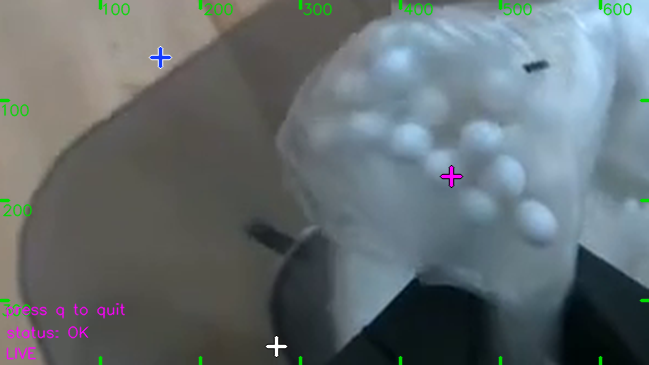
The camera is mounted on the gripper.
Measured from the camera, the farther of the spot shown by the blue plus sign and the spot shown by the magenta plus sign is the spot shown by the blue plus sign.
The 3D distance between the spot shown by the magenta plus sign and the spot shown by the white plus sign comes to 120 millimeters.
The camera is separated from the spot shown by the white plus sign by 199 millimeters.
